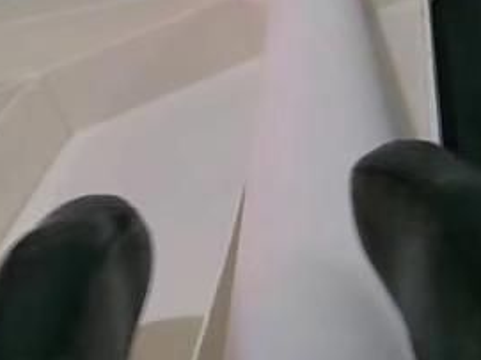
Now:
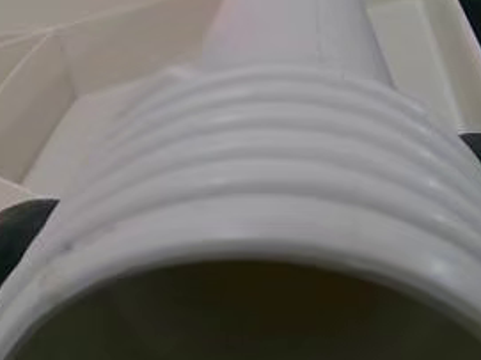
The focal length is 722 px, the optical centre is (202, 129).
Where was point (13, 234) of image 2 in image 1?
on the gripper
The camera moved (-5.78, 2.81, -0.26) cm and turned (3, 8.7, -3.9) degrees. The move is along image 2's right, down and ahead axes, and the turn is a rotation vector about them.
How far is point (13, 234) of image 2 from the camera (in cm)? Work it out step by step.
Match in image 1: it moves with the camera, so can't triangulate
Estimated depth ≈ 7.2 cm
